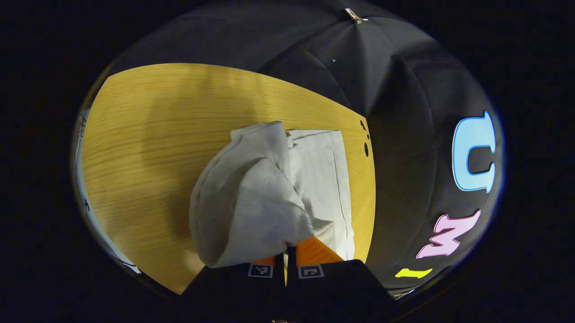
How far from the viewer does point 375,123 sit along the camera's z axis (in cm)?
43.4

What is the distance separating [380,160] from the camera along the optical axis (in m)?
0.457

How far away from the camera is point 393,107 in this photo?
351 mm
